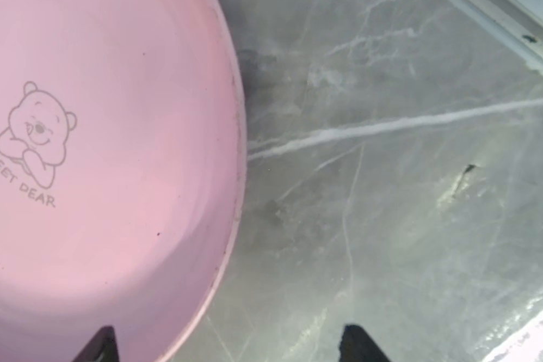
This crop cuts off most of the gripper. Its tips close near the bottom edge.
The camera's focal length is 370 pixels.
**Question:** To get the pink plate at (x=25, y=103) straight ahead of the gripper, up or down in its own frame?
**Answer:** up

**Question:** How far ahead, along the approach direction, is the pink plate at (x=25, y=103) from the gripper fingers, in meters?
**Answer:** 0.089

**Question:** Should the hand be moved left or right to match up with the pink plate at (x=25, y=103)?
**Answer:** left

